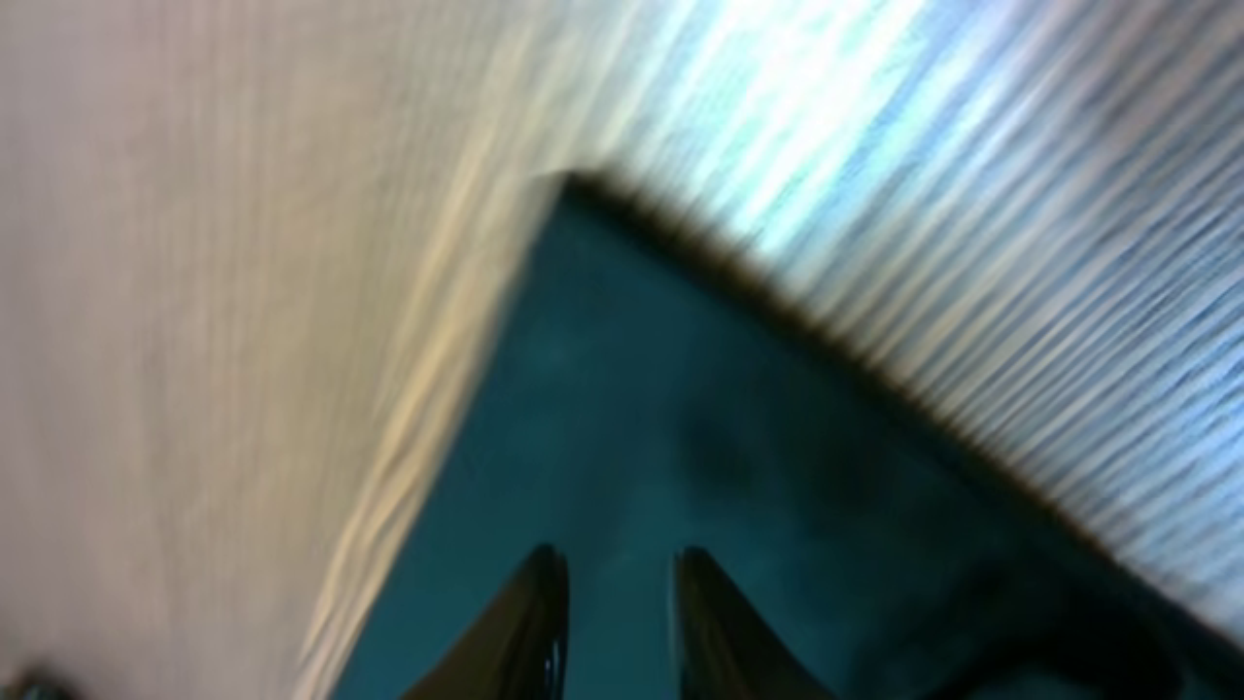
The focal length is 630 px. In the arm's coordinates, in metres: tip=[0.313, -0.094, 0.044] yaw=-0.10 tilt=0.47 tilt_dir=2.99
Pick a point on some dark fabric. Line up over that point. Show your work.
Dark fabric: at (671, 428)
Spot straight below the gripper: (727, 420)
Offset right in the picture ≈ -0.013 m
Offset up in the picture ≈ -0.005 m
Picture right, in the arm's axes = (cos(yaw), sin(yaw)) = (cos(-0.10), sin(-0.10)) = (0.995, -0.100)
Picture up, in the arm's axes = (-sin(yaw), cos(yaw)) = (0.100, 0.995)
Move = offset right · picture right + offset up · picture up = -0.013 · (0.995, -0.100) + (-0.005) · (0.100, 0.995) = (-0.013, -0.004) m
Goal = tip + move = (0.313, -0.094) + (-0.013, -0.004) = (0.300, -0.098) m
Distance to move = √((-0.013)² + (-0.004)²) = 0.014 m
Lined up before moving (within 0.02 m)? 0.014 < 0.02, so yes
